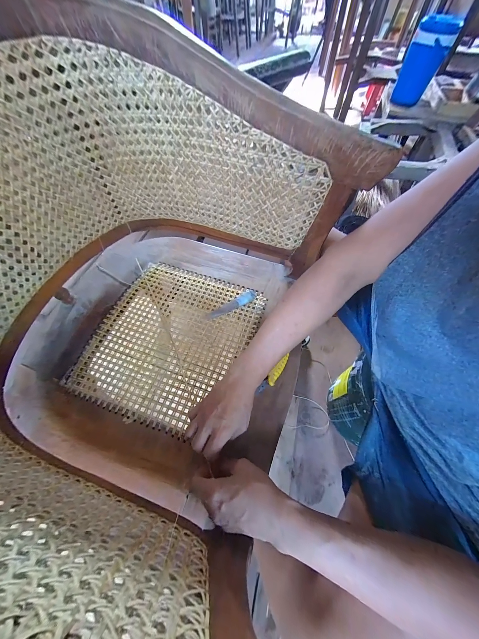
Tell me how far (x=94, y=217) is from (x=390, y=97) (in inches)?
63.48

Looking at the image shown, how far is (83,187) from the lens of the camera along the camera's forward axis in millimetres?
395

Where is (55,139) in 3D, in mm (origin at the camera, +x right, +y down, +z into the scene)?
(-289, -283, 336)

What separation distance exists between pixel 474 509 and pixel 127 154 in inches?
28.95

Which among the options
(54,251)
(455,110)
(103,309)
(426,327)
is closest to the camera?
(426,327)

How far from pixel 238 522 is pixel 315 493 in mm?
551

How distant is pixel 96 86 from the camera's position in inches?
12.46

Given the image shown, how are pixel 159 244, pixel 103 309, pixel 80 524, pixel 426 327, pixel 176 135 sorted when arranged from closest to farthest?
1. pixel 80 524
2. pixel 426 327
3. pixel 176 135
4. pixel 103 309
5. pixel 159 244

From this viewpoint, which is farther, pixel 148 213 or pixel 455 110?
pixel 455 110

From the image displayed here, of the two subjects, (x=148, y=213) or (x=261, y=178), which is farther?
(x=148, y=213)

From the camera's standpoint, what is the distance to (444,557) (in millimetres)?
221

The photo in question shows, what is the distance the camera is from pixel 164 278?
20.91 inches

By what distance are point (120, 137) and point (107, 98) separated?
0.046m

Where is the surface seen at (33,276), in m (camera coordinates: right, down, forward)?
(-0.376, -0.078, 0.391)

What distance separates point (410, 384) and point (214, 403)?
27.6 cm

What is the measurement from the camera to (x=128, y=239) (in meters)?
0.574

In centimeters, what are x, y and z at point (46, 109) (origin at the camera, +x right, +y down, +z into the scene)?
(-28.3, -30.8, 31.4)

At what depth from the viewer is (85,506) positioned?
0.709 feet

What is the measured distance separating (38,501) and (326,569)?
29.6 cm

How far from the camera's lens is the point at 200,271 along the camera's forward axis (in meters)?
0.546

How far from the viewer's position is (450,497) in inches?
10.88

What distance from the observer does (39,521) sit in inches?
6.88

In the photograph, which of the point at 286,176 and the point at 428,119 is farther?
the point at 428,119
